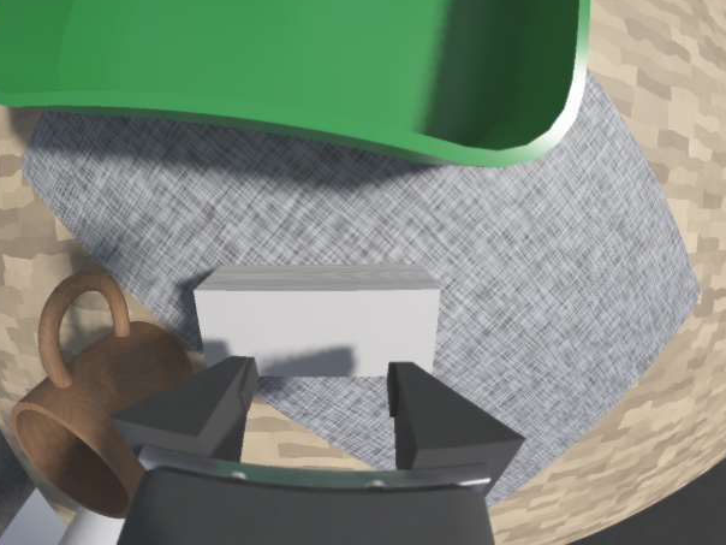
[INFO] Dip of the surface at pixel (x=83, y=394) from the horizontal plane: 89°
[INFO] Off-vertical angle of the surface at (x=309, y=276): 0°
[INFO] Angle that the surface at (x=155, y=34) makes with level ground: 0°
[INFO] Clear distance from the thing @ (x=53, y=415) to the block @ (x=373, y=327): 2.9 cm
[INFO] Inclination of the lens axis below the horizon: 72°
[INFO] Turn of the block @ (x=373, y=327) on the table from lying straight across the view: 0°
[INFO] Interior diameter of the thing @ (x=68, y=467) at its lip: 6.6 cm
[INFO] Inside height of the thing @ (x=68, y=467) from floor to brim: 9.0 cm
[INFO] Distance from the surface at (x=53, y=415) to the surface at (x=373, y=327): 14.0 cm
